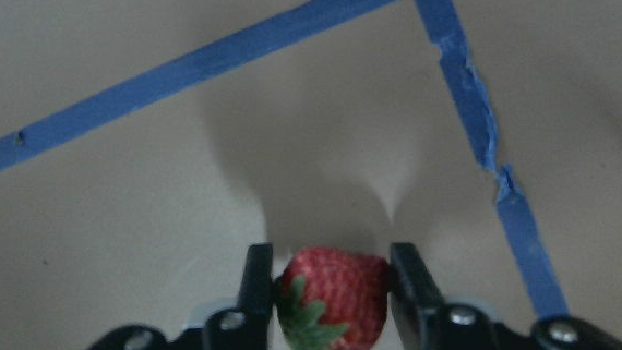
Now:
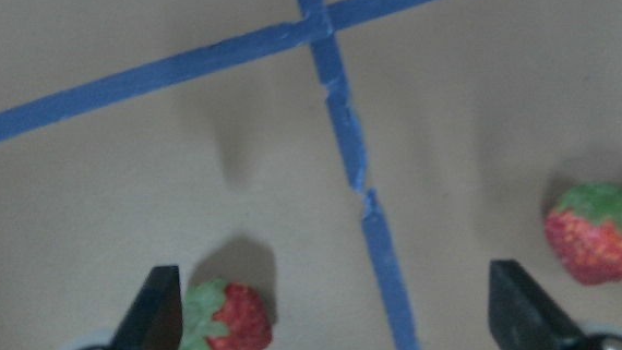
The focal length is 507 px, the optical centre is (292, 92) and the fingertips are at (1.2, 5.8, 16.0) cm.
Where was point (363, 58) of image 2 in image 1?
[483, 5]
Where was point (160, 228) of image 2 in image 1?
[256, 226]
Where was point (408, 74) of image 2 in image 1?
[543, 19]
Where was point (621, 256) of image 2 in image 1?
out of view
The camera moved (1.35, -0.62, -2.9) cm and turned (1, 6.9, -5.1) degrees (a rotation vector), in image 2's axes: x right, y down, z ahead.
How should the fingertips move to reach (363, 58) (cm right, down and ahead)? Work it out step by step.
In image 1: (483, 5)
Lens distortion: small
Without the rotation = (483, 5) rotated by (-1, -6.9, 5.1) degrees = (422, 31)
Parallax in x = 422 - 363 = 59 px
Pixels from centre = 422 - 292 = 130 px
Depth = (focal length * move right - pixels from centre * move ahead) / parallax = (507 * 1.35 - 130 * (-2.9)) / 59 = (684.45 - (-377)) / 59 = 1061.45 / 59 = 18.0 cm
Right of the camera = (x - centre x) * depth / focal length = (363 - 292) * 18.0 / 507 = 2.5 cm
Down from the camera = (y - centre y) * depth / focal length = (58 - 92) * 18.0 / 507 = -1.2 cm
Offset = (right, down, depth) - fingertips = (2.5, -1.2, 18.0) - (1.2, 5.8, 16.0) = (1.3, -7.0, 2.0) cm
Between the fingers? no
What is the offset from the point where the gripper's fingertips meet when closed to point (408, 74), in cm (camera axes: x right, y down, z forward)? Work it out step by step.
In image 1: (543, 19)
Lens distortion: small
Without the rotation = (543, 19) rotated by (-1, -6.9, 5.1) degrees = (475, 50)
Parallax in x = 475 - 408 = 67 px
Pixels from centre = 475 - 292 = 183 px
Depth = (focal length * move right - pixels from centre * move ahead) / parallax = (507 * 1.35 - 183 * (-2.9)) / 67 = (684.45 - (-530.7)) / 67 = 1215.15 / 67 = 18.1 cm
Right of the camera = (x - centre x) * depth / focal length = (408 - 292) * 18.1 / 507 = 4.1 cm
Down from the camera = (y - centre y) * depth / focal length = (74 - 92) * 18.1 / 507 = -0.6 cm
Offset = (right, down, depth) - fingertips = (4.1, -0.6, 18.1) - (1.2, 5.8, 16.0) = (2.9, -6.4, 2.1) cm
Between the fingers? no
